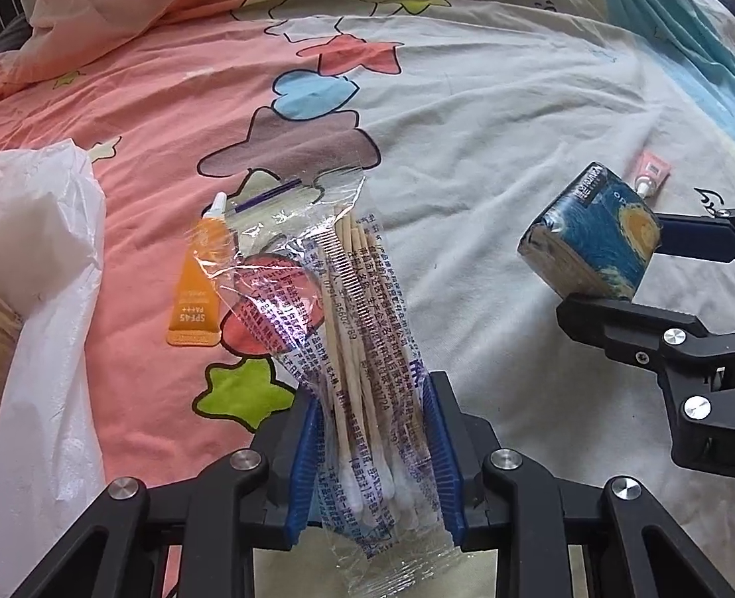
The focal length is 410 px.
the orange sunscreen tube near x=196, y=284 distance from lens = 16.4 cm
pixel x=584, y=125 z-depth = 24.4 cm
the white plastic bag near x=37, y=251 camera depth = 13.9 cm
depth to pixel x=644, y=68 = 33.1 cm
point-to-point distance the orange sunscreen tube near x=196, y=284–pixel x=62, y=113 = 22.0 cm
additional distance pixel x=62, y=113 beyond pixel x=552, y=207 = 9.5 cm
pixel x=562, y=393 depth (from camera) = 15.2 cm
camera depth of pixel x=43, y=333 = 12.2 cm
